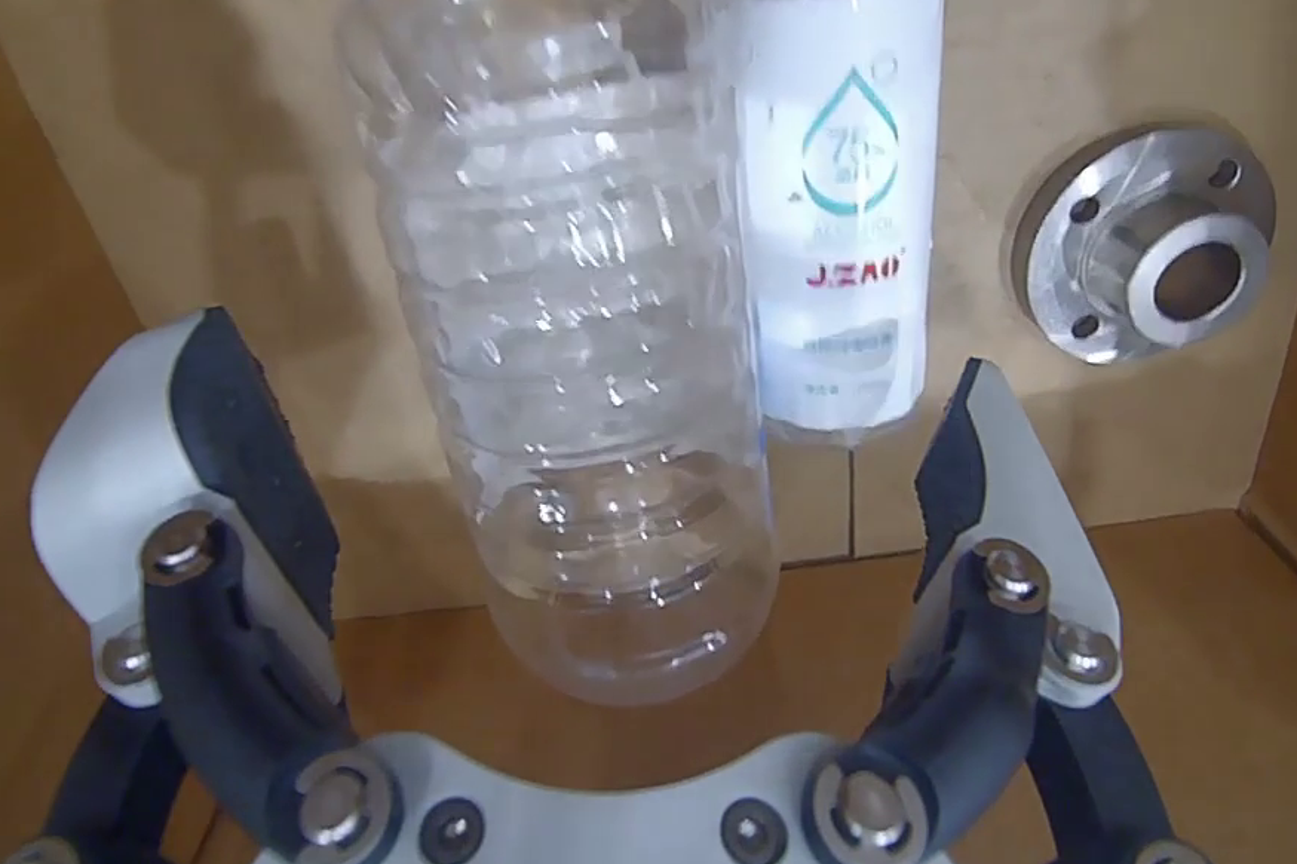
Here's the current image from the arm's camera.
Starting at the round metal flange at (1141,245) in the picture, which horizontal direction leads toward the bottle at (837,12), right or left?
left
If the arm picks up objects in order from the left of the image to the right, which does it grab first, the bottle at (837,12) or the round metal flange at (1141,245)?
the bottle
